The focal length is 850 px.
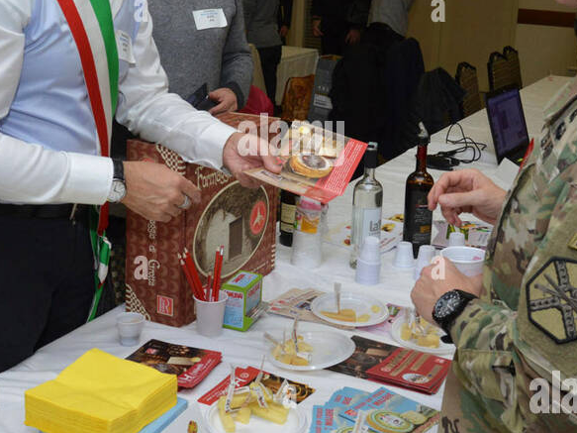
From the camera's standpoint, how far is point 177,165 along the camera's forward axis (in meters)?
1.76

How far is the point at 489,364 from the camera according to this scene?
1.09m

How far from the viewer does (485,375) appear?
1.10 m

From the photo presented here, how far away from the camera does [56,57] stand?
1.68 m

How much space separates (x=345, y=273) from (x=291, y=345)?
53 centimetres

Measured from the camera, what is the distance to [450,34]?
9.87 m

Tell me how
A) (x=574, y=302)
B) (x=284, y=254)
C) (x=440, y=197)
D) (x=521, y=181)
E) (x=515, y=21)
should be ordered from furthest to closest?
(x=515, y=21)
(x=284, y=254)
(x=440, y=197)
(x=521, y=181)
(x=574, y=302)

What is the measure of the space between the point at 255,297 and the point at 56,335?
18.4 inches

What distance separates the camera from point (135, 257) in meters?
1.82

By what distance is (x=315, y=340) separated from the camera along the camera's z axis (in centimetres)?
176

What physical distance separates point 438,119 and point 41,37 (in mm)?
2775

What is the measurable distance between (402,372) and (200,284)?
1.49ft

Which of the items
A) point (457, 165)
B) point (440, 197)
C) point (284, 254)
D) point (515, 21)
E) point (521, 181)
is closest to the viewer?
point (521, 181)

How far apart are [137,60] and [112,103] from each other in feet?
0.81

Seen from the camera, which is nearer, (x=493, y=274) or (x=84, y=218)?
(x=493, y=274)

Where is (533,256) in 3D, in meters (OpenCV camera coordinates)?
(0.31, 0.05, 1.07)

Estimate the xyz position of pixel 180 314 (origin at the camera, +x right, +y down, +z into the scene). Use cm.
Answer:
(-23, 21, 181)

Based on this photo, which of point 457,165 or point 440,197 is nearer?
point 440,197

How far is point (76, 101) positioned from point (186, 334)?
54 centimetres

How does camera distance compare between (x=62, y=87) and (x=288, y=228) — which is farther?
(x=288, y=228)

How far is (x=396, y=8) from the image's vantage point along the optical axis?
21.4 ft

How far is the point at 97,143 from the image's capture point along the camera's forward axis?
1.83m

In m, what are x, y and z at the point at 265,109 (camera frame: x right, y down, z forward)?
(-0.09, -0.44, 3.44)
